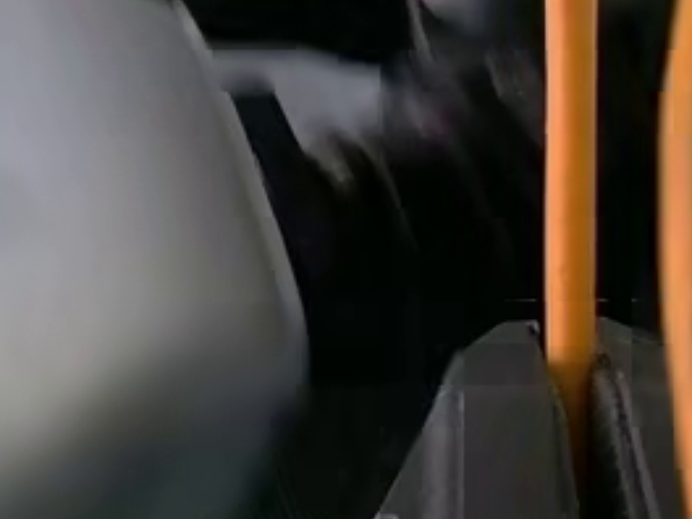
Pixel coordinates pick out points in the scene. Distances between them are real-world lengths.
1. Now find how far the spot at (593, 460) is from the spot at (517, 384). Reply in plain English.
Straight-line distance, the spot at (517, 384) to the spot at (593, 460): 0.008 meters.
2. Give the depth of the spot at (627, 465) relative to the camera. Answer in a sentence.
In camera coordinates, the spot at (627, 465) has a depth of 0.067 meters.
3. The spot at (517, 384) — depth? Answer in a sentence.
The estimated depth of the spot at (517, 384) from the camera is 0.076 meters.
4. Tell me how far into the scene the spot at (439, 11) sits, measured from the camera. Answer in a sentence.
The estimated depth of the spot at (439, 11) from the camera is 0.419 meters.
5. Along the viewing direction, how far away is the spot at (593, 460)? Answer in a sentence.
The distance between the lens and the spot at (593, 460) is 0.074 meters.
